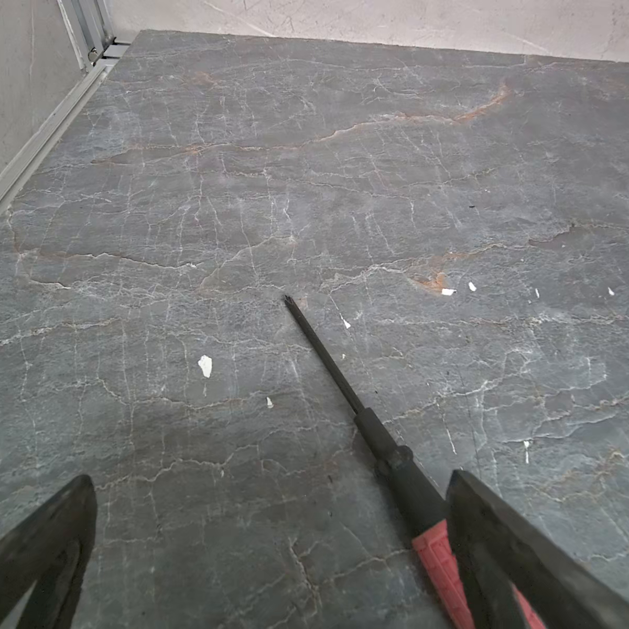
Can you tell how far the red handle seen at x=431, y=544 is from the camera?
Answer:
4.5 inches
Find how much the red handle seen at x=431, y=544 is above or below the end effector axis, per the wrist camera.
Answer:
down 1.2 inches
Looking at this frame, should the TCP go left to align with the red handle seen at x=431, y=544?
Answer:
nope
